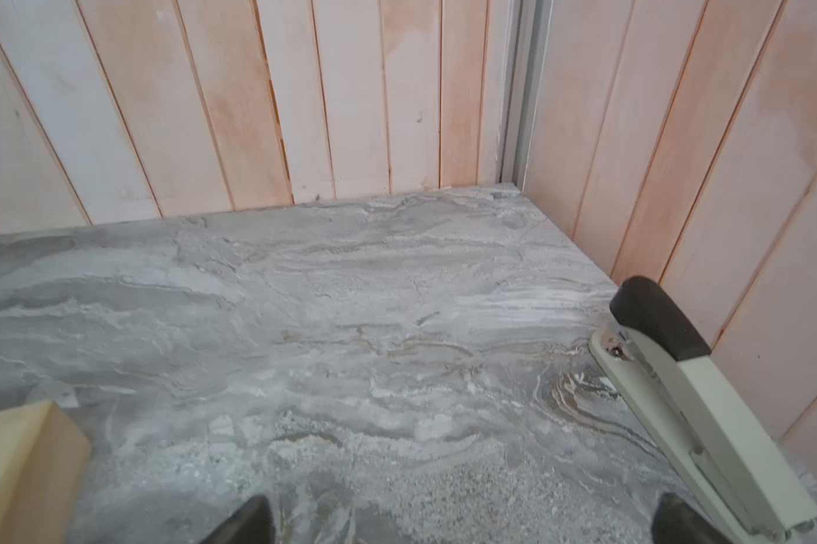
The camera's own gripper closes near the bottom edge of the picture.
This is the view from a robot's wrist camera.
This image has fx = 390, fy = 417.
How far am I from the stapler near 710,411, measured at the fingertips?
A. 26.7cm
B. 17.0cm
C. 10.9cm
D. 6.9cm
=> B
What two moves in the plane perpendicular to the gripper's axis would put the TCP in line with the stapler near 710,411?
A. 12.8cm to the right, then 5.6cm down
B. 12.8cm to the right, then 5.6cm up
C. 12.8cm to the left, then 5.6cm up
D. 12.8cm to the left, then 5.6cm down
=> A
